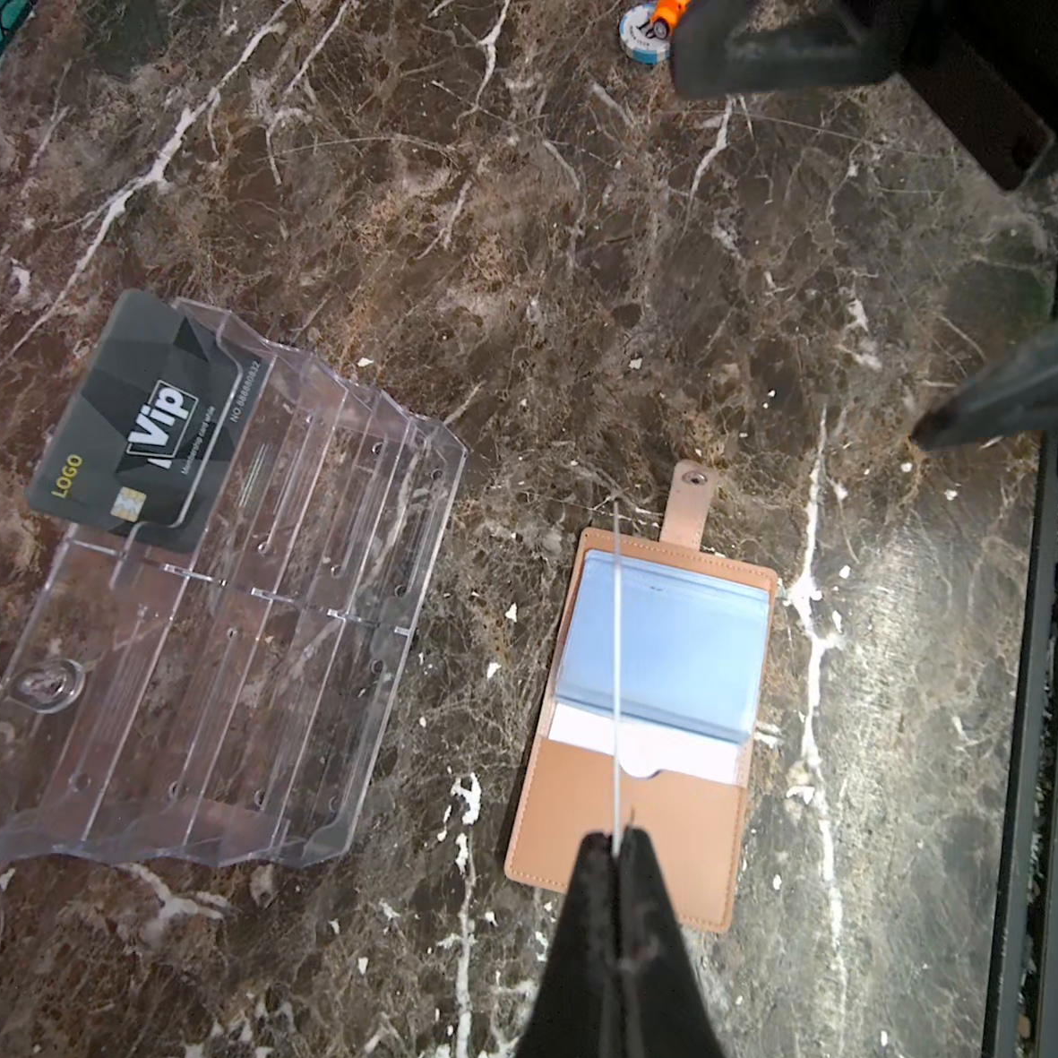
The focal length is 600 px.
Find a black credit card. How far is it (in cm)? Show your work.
Location: (133, 468)
Endpoints: (105, 530), (204, 327)
Size in the image = sqrt((204 - 105)**2 + (530 - 327)**2) = 226 px
Physical size ~ 8.5 cm
Distance = focal length * physical size / size in the image = 600 * 8.5 / 226 = 22.6 cm
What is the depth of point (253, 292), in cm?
36.4
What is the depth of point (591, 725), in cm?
29.2
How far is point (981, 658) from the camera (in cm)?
30.5
